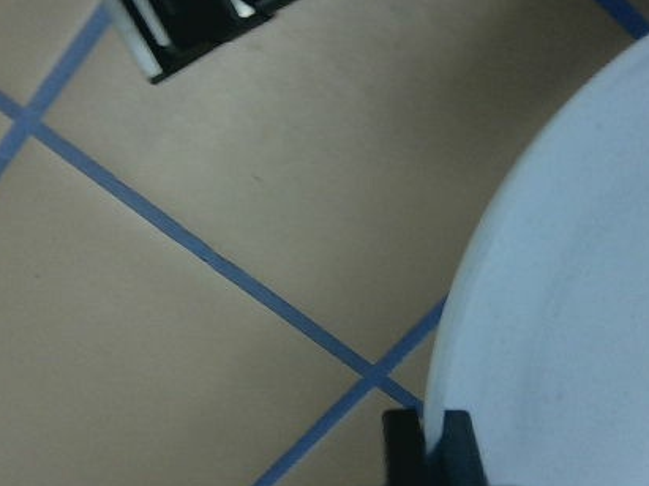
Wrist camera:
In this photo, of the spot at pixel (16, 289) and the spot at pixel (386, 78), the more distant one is the spot at pixel (16, 289).
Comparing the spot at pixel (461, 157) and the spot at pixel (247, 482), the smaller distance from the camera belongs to the spot at pixel (461, 157).
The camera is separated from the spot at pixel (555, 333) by 202 mm.
